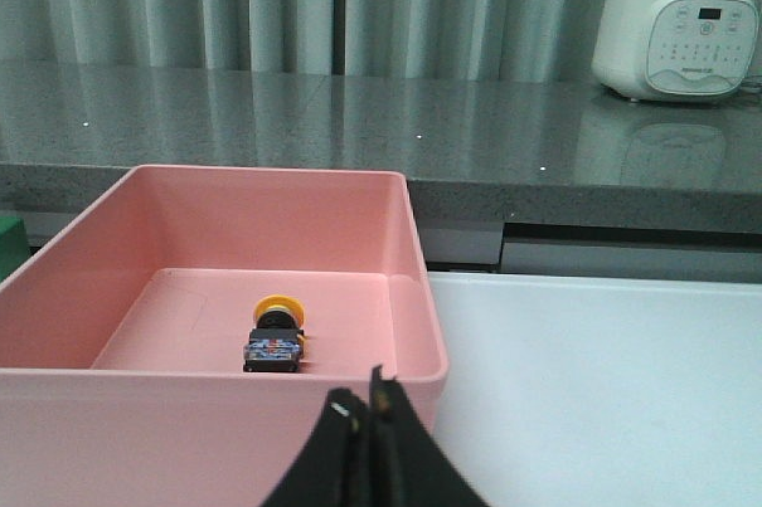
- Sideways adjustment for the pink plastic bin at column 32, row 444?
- left: 15.5cm
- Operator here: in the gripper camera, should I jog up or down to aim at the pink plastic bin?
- down
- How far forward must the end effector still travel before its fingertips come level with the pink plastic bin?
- approximately 14.5cm
